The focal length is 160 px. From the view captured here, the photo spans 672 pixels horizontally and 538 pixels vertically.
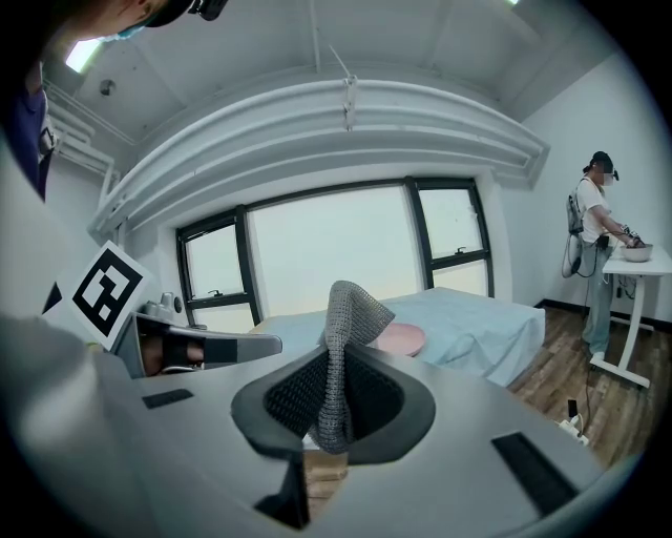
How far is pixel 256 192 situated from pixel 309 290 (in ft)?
3.382

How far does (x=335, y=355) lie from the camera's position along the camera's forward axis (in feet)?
0.307

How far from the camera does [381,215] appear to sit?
4.991ft

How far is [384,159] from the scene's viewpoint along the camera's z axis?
1.156 metres

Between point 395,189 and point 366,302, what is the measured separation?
1.754 meters

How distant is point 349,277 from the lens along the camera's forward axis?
1.521 metres

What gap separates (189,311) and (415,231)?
8.710 feet

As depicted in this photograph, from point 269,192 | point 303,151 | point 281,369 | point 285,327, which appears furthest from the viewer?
point 269,192

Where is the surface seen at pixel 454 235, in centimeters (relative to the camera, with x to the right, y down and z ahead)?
(131.8, -34.7, 149.3)

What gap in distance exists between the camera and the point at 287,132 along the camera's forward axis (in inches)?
34.98

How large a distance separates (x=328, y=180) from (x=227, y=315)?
1696mm

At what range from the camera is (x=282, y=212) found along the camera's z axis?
1.505m

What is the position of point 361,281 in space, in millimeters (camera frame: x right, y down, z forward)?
(263, 135, 1525)

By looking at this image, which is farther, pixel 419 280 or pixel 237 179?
pixel 419 280

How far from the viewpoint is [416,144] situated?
115.5 cm

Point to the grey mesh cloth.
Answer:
(345,321)

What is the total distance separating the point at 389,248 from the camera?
5.008 ft

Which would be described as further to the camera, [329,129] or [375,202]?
[375,202]
